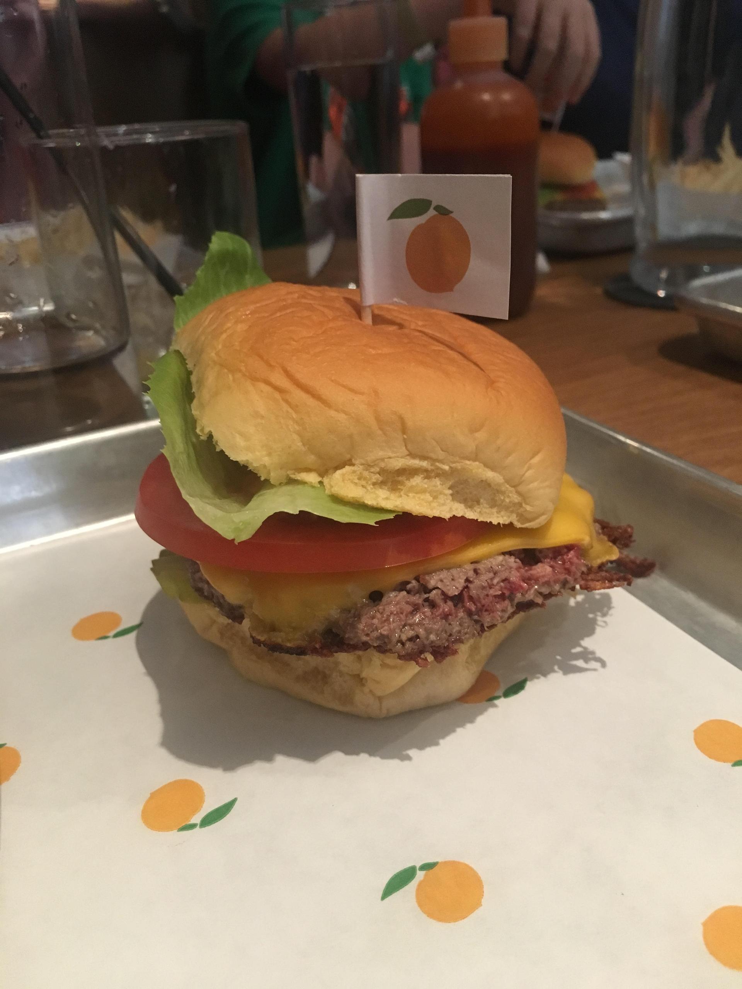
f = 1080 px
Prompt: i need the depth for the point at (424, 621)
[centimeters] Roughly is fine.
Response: The point at (424, 621) appears at a camera distance of 27 cm.

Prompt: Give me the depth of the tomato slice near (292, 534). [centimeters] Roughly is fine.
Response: The tomato slice near (292, 534) appears at a camera distance of 27 cm.

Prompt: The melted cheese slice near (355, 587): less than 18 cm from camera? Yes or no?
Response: no

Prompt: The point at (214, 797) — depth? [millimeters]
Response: The distance from the camera to the point at (214, 797) is 270 mm.

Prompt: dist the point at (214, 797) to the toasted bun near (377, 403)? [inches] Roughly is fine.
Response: Taking depth into account, the point at (214, 797) and the toasted bun near (377, 403) are 4 in apart.

